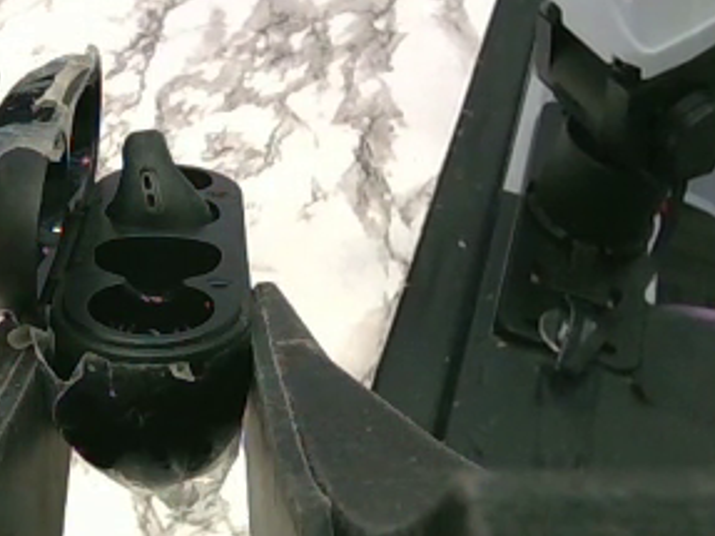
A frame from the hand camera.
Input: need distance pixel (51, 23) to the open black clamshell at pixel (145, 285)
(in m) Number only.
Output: 0.529
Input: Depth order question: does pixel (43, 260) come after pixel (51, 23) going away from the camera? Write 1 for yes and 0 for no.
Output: 0
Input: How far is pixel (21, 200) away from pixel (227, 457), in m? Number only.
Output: 0.038
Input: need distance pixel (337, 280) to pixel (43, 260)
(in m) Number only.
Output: 0.399
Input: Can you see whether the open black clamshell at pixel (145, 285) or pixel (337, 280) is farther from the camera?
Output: pixel (337, 280)
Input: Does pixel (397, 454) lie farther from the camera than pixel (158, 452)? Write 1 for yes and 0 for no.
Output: 0
